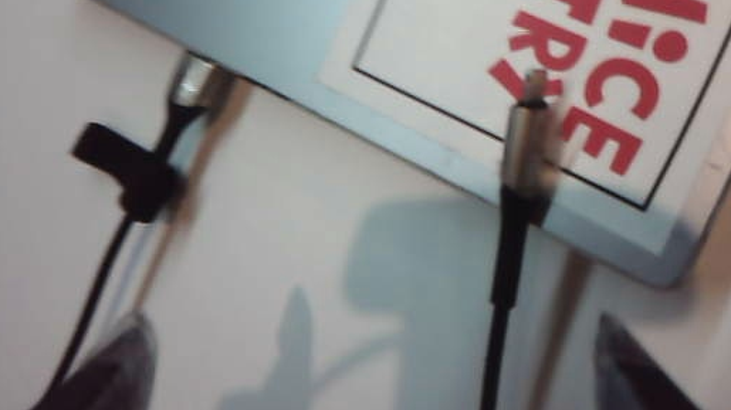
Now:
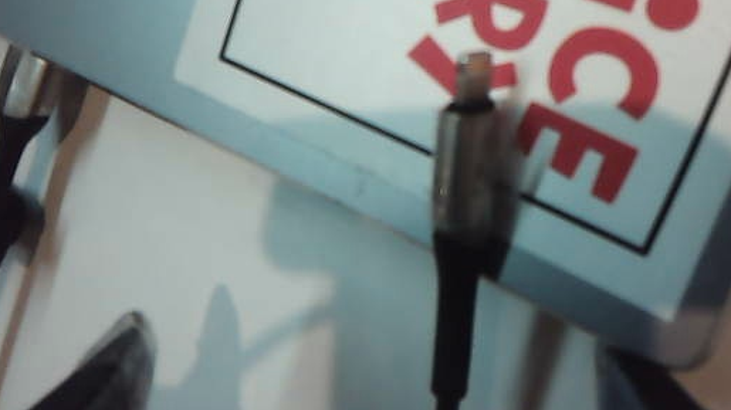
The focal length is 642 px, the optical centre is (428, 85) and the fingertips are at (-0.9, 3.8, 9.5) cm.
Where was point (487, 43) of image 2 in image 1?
[544, 65]
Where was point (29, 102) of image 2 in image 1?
[195, 95]
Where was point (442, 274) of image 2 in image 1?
[504, 216]
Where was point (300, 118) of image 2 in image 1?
[408, 112]
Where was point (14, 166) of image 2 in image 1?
[171, 145]
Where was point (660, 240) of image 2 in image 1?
[654, 201]
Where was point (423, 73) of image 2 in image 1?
[498, 84]
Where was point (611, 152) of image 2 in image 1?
[624, 141]
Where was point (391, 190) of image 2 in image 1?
[470, 164]
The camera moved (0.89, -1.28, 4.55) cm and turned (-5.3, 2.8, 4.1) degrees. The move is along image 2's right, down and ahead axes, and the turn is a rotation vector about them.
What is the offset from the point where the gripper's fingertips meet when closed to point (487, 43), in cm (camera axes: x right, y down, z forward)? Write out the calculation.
Same point in image 1: (544, 65)
Lens distortion: small
Corrected for the turn = (544, 65) rotated by (5.3, -2.8, -4.1) degrees = (509, -2)
Parallax in y = -2 - 43 = -45 px
Pixels from centre = -2 - 85 = -87 px
Depth = (focal length × move down - pixels from centre × move ahead) / parallax = (642 × (-1.28) - (-87) × 4.55) / (-45) = (-821.76 - (-395.85)) / (-45) = -425.91 / (-45) = 9.5 cm
Right of the camera = (x - centre x) × depth / focal length = (487 - 428) × 9.5 / 642 = 0.9 cm
Down from the camera = (y - centre y) × depth / focal length = (43 - 85) × 9.5 / 642 = -0.6 cm
Offset = (right, down, depth) - fingertips = (0.9, -0.6, 9.5) - (-0.9, 3.8, 9.5) = (1.8, -4.4, 0.0) cm
Between the fingers? no
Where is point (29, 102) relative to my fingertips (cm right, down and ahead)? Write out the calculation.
Same point in image 1: (195, 95)
Lens distortion: small
Corrected for the turn = (195, 95) rotated by (5.3, -2.8, -4.1) degrees = (158, 53)
Parallax in x = 158 - 29 = 129 px
Pixels from centre = 158 - 428 = -270 px
Depth = (focal length × move right - pixels from centre × move ahead) / parallax = (642 × 0.89 - (-270) × 4.55) / 129 = (571.38 - (-1228.5)) / 129 = 1799.88 / 129 = 14.0 cm
Right of the camera = (x - centre x) × depth / focal length = (29 - 428) × 14.0 / 642 = -8.7 cm
Down from the camera = (y - centre y) × depth / focal length = (102 - 85) × 14.0 / 642 = 0.4 cm
Offset = (right, down, depth) - fingertips = (-8.7, 0.4, 14.0) - (-0.9, 3.8, 9.5) = (-7.8, -3.4, 4.5) cm
Between the fingers? no
